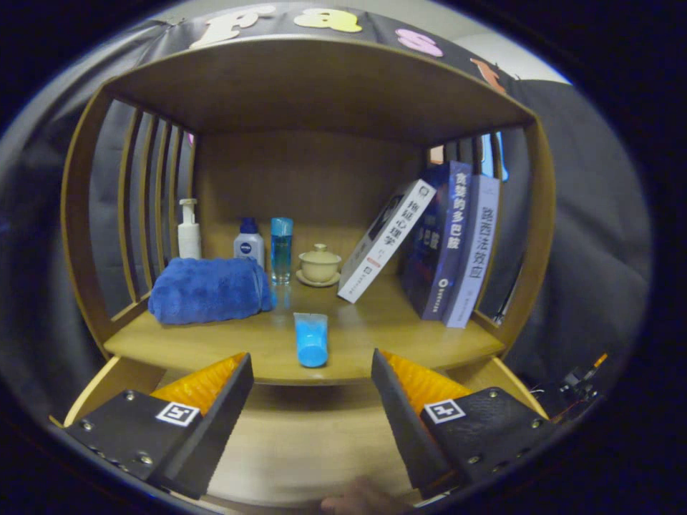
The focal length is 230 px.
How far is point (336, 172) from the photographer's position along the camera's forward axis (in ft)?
1.540

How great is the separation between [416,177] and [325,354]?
1.570 feet

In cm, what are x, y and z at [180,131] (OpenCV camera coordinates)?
(-29.0, -27.9, 29.5)

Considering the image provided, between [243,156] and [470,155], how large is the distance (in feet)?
1.469

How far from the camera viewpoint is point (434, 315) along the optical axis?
13.07 inches

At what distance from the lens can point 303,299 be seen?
374mm

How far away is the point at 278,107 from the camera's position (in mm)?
298

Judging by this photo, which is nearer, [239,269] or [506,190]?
[239,269]

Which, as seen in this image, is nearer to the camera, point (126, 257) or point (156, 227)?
point (126, 257)

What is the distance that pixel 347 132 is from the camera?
0.433 m

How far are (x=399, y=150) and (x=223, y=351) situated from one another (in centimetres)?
54.8

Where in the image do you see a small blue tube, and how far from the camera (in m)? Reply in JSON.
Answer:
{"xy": [311, 339], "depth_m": 0.216}

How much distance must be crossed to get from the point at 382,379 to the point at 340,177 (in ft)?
1.475

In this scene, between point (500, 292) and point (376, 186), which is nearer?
point (376, 186)

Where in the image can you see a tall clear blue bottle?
(281, 250)

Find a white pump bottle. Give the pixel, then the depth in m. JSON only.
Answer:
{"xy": [188, 232], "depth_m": 0.359}

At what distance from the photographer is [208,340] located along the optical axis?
0.225m

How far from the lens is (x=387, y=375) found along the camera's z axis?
0.116 m

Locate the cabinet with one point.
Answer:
(81,214)

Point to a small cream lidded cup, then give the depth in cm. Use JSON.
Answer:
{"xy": [319, 265], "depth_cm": 41.0}

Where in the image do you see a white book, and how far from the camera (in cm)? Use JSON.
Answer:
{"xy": [385, 239], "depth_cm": 34.8}

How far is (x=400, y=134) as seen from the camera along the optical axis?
0.412m

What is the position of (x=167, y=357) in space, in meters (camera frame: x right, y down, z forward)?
(-0.186, 0.123, 0.176)
